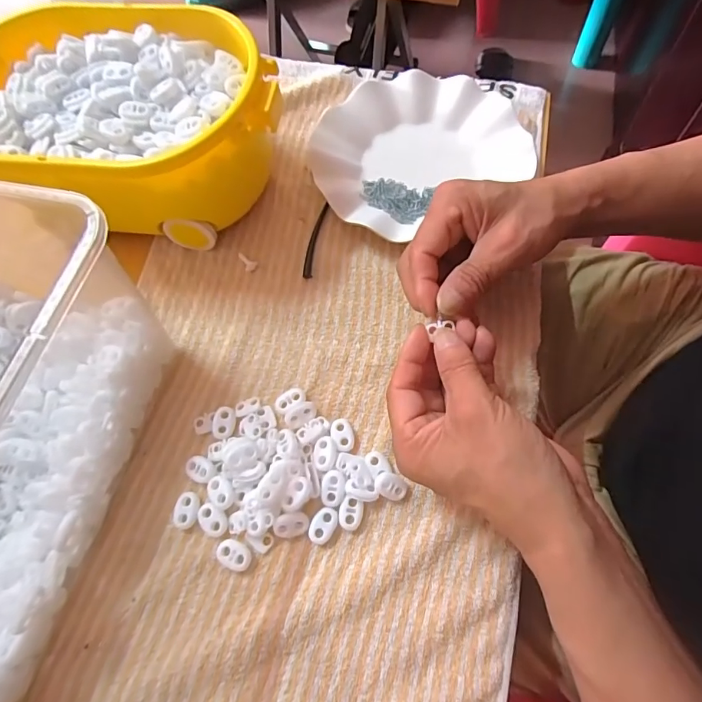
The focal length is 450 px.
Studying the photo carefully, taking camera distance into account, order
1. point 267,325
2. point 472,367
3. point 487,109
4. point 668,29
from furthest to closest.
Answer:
point 668,29 → point 487,109 → point 267,325 → point 472,367

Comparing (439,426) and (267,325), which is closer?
(439,426)

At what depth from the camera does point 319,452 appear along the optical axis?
302 mm

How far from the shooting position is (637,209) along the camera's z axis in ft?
0.956

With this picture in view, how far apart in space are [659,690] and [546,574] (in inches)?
2.49

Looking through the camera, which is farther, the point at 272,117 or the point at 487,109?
the point at 487,109

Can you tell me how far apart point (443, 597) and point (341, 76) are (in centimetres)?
45.8

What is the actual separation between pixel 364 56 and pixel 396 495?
40.79 inches

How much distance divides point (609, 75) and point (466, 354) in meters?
1.256

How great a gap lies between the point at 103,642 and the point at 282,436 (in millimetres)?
155

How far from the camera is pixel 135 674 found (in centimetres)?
27.6

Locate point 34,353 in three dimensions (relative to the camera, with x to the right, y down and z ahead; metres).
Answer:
(-0.133, 0.000, 0.199)

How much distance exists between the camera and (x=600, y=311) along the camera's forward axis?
1.236 ft

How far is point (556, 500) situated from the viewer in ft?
0.688

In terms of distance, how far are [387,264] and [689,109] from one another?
2.272ft

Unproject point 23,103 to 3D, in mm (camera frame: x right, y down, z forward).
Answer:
(-235, -180, 332)

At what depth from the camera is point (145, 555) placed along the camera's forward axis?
0.989 feet

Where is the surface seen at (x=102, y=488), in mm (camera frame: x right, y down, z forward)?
(-151, 83, 290)

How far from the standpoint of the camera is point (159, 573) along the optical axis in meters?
0.295

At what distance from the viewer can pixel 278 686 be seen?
0.267 metres

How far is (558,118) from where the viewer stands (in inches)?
41.97

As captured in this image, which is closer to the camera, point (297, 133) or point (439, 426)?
point (439, 426)

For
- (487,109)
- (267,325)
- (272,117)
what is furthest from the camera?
(487,109)
